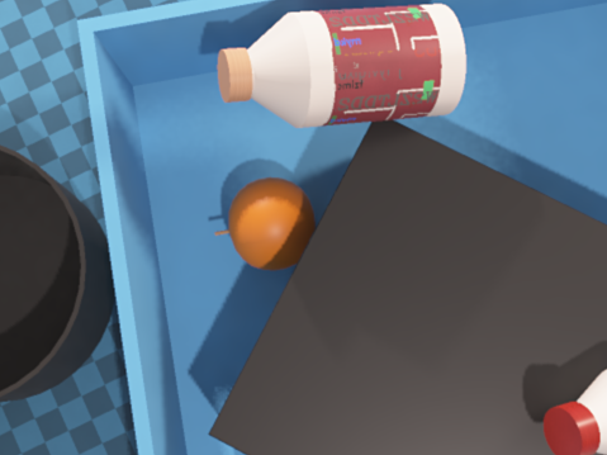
The front-to-back separation from point [463, 222] back to point [191, 270] is 10 centimetres.
When the box @ [449, 339] and point [167, 216] are compared by distance to the camera, the closer is the box @ [449, 339].
Straight-line distance, point [191, 270] to the box @ [449, 339]: 20 centimetres.
The range from the camera to point [84, 60] is 63 centimetres.
From the viewpoint of this photo, point [322, 451] is 61 centimetres away.
Point [591, 183] has a depth from the camera of 72 centimetres.
The camera is separated from point [273, 186] by 68 centimetres.
